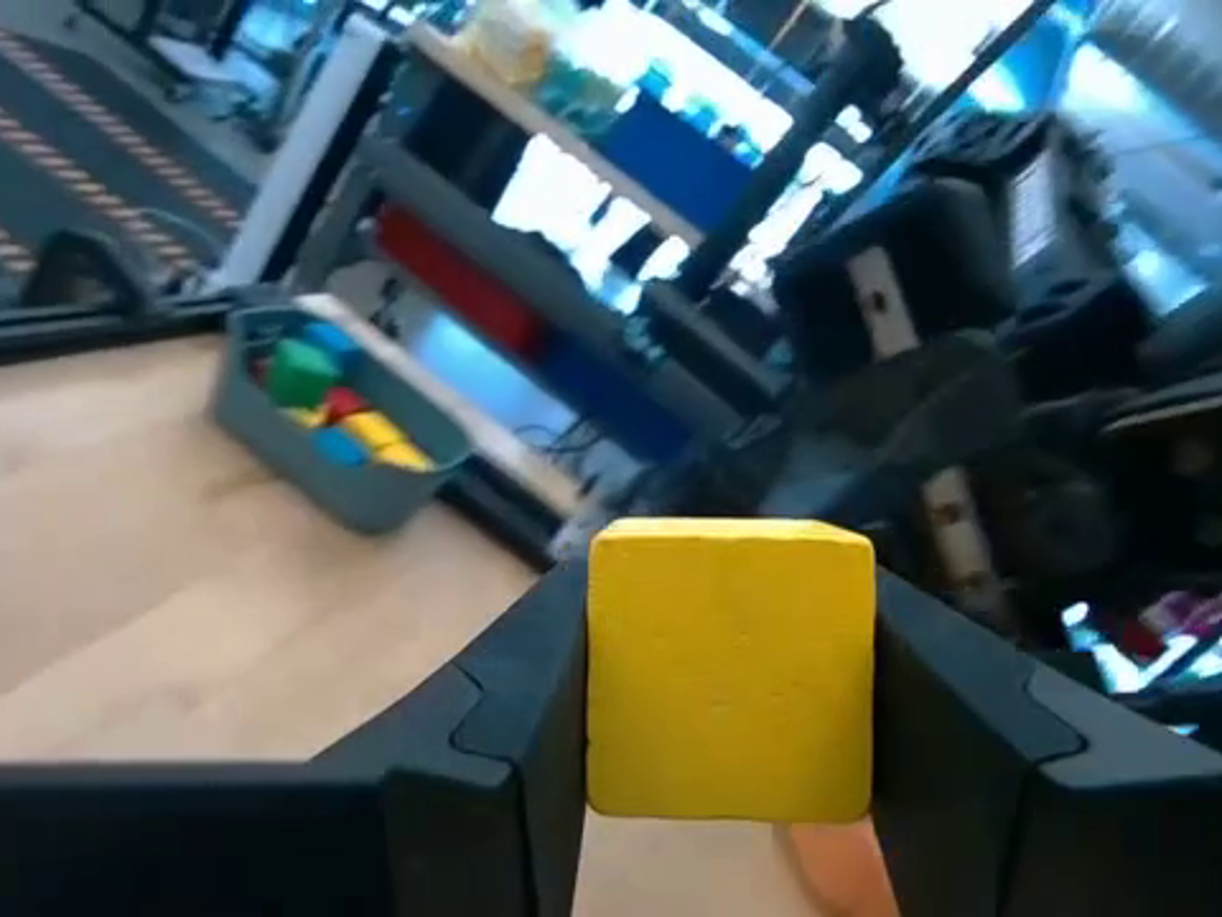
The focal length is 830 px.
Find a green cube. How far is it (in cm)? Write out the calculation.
Location: (304, 370)
Edge pixels: (268, 373), (337, 373)
Span in the image = 337 - 268 = 69 px
True span: about 3.9 cm
Depth = focal length * true span / span in the image = 830 * 3.9 / 69 = 46.9 cm
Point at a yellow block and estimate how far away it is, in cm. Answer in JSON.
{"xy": [734, 599], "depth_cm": 8.5}
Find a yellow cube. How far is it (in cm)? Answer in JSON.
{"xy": [400, 454], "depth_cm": 52.7}
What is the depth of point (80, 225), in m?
2.314
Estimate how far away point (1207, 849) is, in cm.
4.3
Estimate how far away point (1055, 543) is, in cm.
21.4
